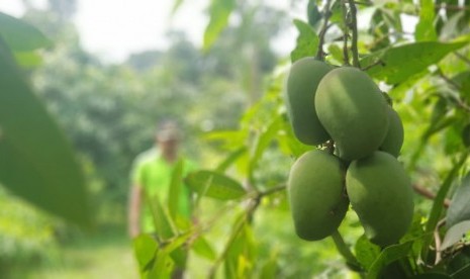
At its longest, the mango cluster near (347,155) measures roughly 0.229 meters.
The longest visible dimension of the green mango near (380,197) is 0.109 meters.
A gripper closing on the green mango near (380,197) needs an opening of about 0.076 meters.
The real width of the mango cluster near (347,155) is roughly 0.142 meters.
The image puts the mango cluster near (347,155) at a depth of 1.086 meters.
